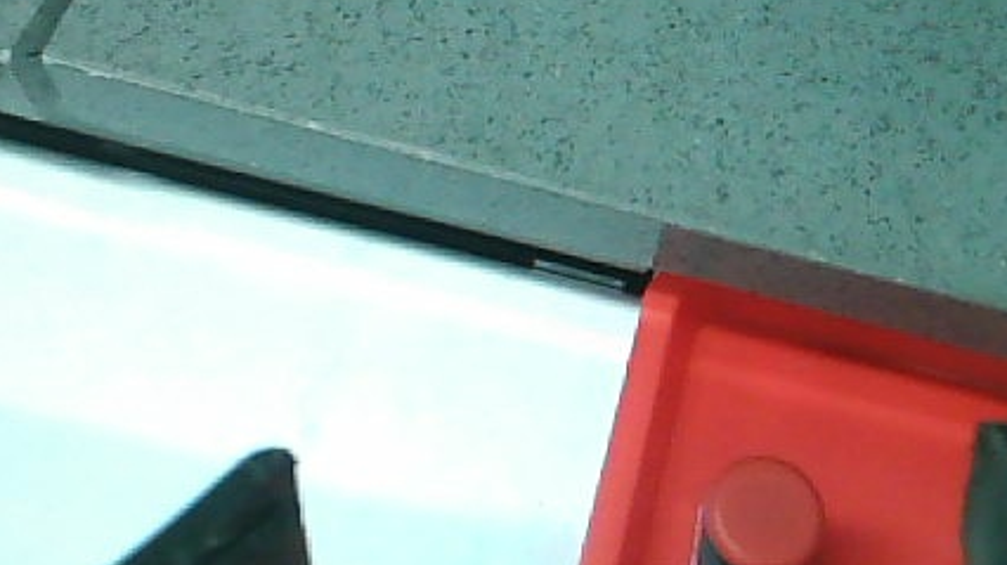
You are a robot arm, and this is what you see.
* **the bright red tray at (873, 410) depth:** 47.2 centimeters
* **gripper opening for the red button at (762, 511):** 3.6 centimeters
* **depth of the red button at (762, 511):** 37.0 centimeters
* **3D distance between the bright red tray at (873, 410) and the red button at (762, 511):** 11.7 centimeters
